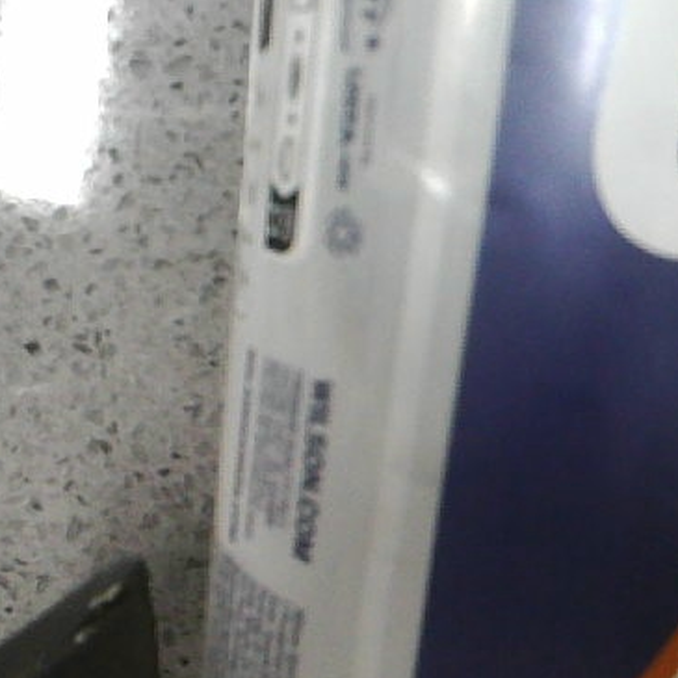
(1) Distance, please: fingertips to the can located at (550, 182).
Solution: I'd put it at 0.064 m.
